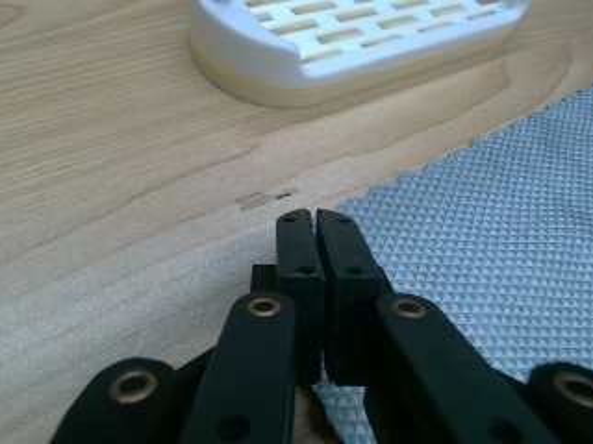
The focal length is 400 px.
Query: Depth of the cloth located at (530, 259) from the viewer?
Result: Approx. 121 millimeters.
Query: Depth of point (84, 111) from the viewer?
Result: Approx. 126 millimeters.
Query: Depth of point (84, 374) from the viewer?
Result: Approx. 88 millimeters.
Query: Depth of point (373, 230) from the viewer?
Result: Approx. 113 millimeters.
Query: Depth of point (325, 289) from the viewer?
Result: Approx. 79 millimeters.
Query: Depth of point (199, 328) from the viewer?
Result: Approx. 99 millimeters.
